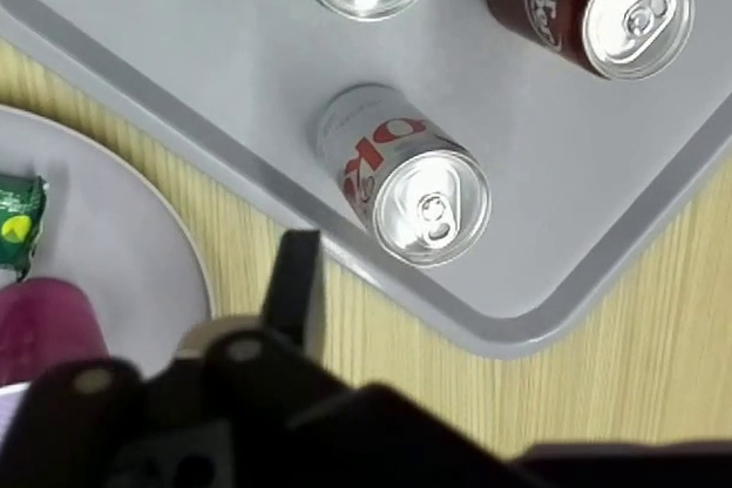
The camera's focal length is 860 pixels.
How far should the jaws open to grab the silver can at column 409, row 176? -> The silver can at column 409, row 176: about 5.3 centimeters.
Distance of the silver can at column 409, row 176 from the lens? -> It's about 36.3 centimeters away.
